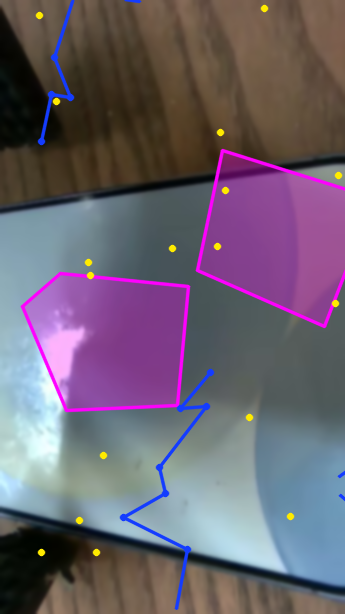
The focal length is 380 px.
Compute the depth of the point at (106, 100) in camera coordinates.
roughly 9.7 cm

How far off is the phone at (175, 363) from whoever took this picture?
roughly 7.4 cm

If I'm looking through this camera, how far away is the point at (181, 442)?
roughly 7.2 cm

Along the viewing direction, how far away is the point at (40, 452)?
roughly 8.6 cm

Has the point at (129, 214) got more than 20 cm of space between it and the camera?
no

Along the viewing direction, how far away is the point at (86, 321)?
roughly 8.4 cm

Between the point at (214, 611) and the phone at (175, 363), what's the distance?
roughly 5.4 cm

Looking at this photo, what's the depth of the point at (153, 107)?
roughly 9.2 cm

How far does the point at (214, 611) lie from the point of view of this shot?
roughly 7.6 cm

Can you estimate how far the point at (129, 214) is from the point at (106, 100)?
roughly 3.6 cm

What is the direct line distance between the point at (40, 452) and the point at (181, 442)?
roughly 3.5 cm

